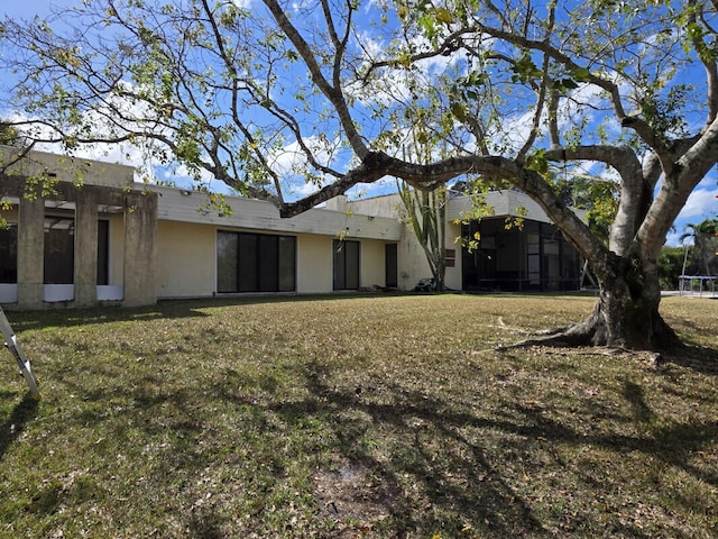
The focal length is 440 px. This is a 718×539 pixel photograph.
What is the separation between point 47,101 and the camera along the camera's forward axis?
6.73 meters

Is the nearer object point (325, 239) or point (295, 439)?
point (295, 439)

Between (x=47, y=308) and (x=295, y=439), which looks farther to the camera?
(x=47, y=308)

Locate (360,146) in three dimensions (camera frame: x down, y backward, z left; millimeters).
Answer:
(-1460, -5242, -20)

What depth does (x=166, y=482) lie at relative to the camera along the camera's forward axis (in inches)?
108

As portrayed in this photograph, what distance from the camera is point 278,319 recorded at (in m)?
9.30

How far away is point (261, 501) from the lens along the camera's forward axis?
8.40 feet

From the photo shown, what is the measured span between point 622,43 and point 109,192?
11.2m

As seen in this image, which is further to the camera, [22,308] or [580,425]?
[22,308]

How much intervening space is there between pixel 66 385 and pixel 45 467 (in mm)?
1785

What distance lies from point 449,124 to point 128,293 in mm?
9335

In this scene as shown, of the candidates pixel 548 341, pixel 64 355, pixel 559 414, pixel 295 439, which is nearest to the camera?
pixel 295 439

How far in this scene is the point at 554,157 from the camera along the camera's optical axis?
6.31 metres

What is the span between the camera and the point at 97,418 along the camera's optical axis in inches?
144

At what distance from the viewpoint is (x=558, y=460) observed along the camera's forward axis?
3084mm

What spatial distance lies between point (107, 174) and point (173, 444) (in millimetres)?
13906

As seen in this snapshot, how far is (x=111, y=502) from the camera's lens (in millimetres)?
2523

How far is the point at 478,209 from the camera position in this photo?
28.9ft

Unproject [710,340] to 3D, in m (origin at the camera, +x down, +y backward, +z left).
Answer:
(1.18, -7.32, -5.84)

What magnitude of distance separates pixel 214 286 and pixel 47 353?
33.7ft

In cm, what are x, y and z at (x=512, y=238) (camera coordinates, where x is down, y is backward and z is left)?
(-156, -2228, -774)

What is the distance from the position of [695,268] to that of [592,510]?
4056 cm

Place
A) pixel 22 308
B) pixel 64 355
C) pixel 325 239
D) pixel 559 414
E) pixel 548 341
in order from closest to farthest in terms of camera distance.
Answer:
pixel 559 414
pixel 64 355
pixel 548 341
pixel 22 308
pixel 325 239
